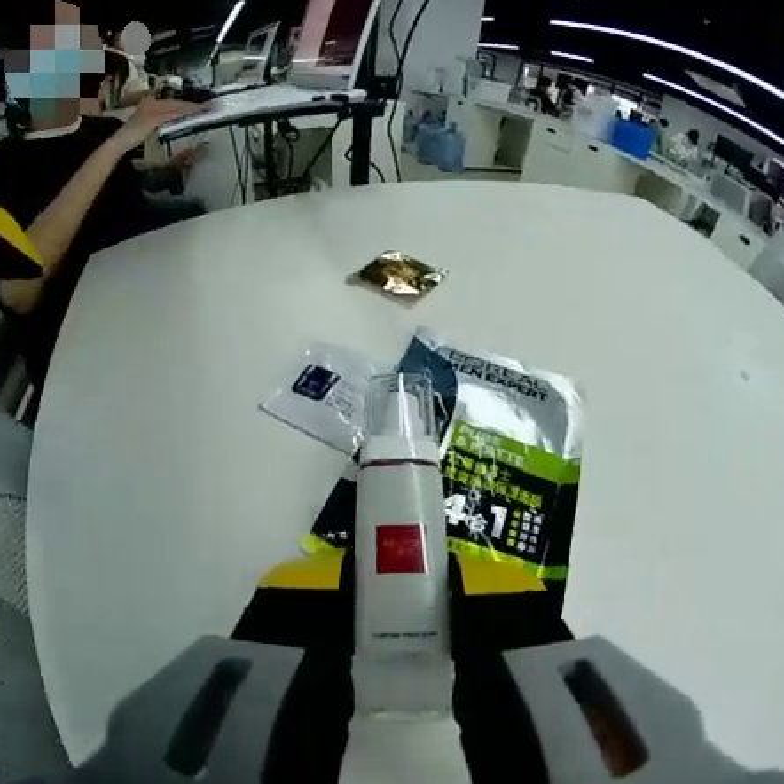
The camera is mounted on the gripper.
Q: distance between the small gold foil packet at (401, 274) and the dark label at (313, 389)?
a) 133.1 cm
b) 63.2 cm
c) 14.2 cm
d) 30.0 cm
c
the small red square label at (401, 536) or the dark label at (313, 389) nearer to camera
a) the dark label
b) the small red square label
b
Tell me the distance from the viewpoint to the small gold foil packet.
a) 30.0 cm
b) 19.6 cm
a
